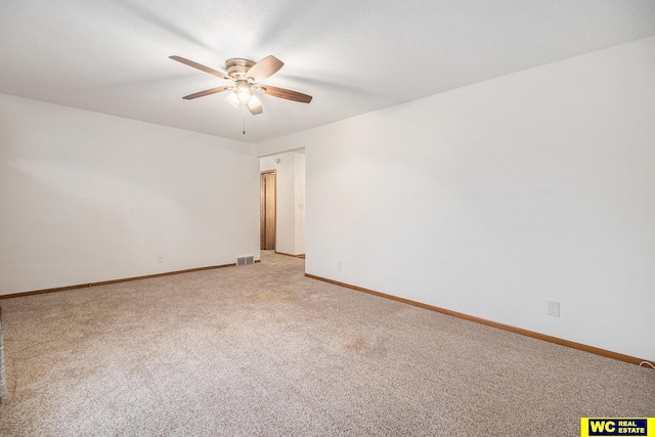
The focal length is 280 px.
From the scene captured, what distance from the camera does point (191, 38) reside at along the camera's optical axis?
209 cm

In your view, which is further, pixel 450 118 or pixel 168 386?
pixel 450 118

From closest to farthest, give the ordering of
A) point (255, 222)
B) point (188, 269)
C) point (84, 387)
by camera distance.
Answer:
point (84, 387), point (188, 269), point (255, 222)

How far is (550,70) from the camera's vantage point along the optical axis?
7.87 ft

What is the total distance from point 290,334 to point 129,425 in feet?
4.15

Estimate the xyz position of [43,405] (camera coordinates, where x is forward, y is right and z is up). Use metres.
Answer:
(1.54, -1.57, -1.04)

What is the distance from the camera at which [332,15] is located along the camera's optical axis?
1850mm

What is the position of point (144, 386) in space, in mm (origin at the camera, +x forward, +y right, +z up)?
(1736, -1136, -1044)

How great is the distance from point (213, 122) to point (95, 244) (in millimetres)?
2404

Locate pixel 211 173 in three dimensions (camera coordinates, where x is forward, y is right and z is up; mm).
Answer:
(5082, -2115, 820)

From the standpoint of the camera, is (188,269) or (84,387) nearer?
(84,387)

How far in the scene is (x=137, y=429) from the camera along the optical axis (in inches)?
54.8

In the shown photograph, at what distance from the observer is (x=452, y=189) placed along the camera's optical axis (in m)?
2.99

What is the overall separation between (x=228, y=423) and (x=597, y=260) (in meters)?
2.85

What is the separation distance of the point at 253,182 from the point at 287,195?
1317 mm

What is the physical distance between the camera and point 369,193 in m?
3.75

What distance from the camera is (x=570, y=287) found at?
2330 mm

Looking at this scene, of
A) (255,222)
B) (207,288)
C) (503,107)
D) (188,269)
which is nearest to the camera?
(503,107)

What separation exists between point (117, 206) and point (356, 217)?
350 cm

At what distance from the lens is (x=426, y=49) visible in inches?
88.0

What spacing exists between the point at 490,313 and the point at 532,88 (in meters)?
2.12

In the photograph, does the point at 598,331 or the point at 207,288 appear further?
the point at 207,288

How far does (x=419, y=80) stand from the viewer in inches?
109
